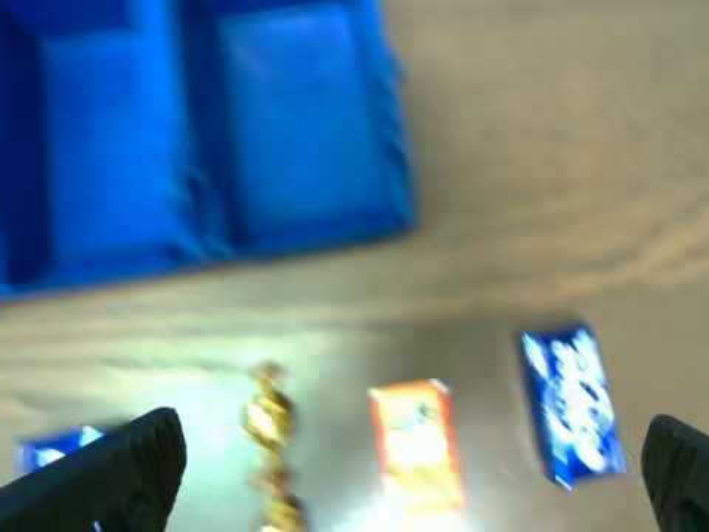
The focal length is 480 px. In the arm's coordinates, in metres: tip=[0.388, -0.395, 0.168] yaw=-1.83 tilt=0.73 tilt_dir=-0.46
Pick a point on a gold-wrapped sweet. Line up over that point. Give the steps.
Gold-wrapped sweet: at (268, 426)
Where the gripper would land: (367, 408)
Error right in the picture ≈ -0.051 m
Error up in the picture ≈ -0.009 m
Picture right, in the arm's axes = (cos(yaw), sin(yaw)) = (cos(-1.83), sin(-1.83)) = (-0.256, -0.967)
Picture up, in the arm's axes = (-sin(yaw), cos(yaw)) = (0.967, -0.256)
Move = error right × picture right + error up × picture up = -0.051 × (-0.256, -0.967) + (-0.009) × (0.967, -0.256) = (0.004, 0.052) m
Target = tip + move = (0.388, -0.395) + (0.004, 0.052) = (0.392, -0.343) m
Length of the move = √(0.004² + 0.052²) = 0.052 m
Lined up before the move (within 0.02 m)? 0.052 ≥ 0.02, so no
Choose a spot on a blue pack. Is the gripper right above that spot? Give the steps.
Blue pack: at (573, 402)
Where the gripper would land: (367, 408)
Error right in the picture ≈ 0.106 m
Error up in the picture ≈ 0.007 m
Picture right, in the arm's axes = (cos(yaw), sin(yaw)) = (cos(-1.83), sin(-1.83)) = (-0.256, -0.967)
Picture up, in the arm's axes = (-sin(yaw), cos(yaw)) = (0.967, -0.256)
Move = error right × picture right + error up × picture up = 0.106 × (-0.256, -0.967) + 0.007 × (0.967, -0.256) = (-0.020, -0.104) m
Target = tip + move = (0.388, -0.395) + (-0.020, -0.104) = (0.368, -0.499) m
Length of the move = √((-0.020)² + (-0.104)²) = 0.106 m
Lined up (within 0.02 m)? 0.106 ≥ 0.02, so no
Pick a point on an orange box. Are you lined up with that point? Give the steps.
Orange box: at (417, 435)
Where the gripper would land: (367, 408)
Error right in the picture ≈ 0.026 m
Error up in the picture ≈ -0.012 m
Picture right, in the arm's axes = (cos(yaw), sin(yaw)) = (cos(-1.83), sin(-1.83)) = (-0.256, -0.967)
Picture up, in the arm's axes = (-sin(yaw), cos(yaw)) = (0.967, -0.256)
Move = error right × picture right + error up × picture up = 0.026 × (-0.256, -0.967) + (-0.012) × (0.967, -0.256) = (-0.018, -0.022) m
Target = tip + move = (0.388, -0.395) + (-0.018, -0.022) = (0.370, -0.417) m
Length of the move = √((-0.018)² + (-0.022)²) = 0.028 m
Lined up (within 0.02 m)? 0.028 ≥ 0.02, so no
